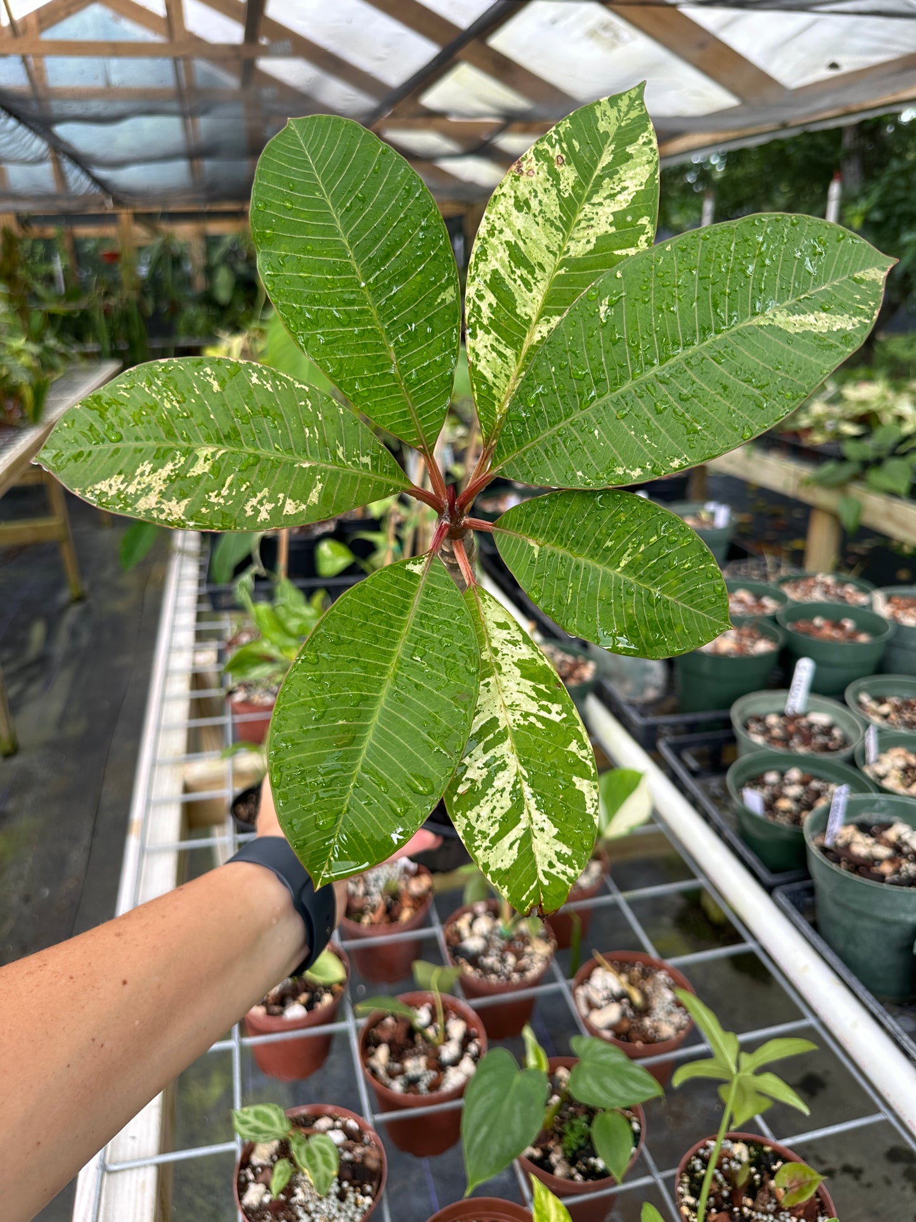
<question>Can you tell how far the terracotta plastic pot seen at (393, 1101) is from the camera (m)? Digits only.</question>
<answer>0.550</answer>
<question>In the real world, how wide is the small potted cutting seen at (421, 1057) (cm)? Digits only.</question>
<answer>6.9</answer>
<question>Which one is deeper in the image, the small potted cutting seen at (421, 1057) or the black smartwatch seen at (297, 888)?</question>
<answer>small potted cutting</answer>
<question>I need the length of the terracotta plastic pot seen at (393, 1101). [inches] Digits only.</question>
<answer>3.7</answer>
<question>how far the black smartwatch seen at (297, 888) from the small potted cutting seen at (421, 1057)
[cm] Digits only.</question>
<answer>21.2</answer>
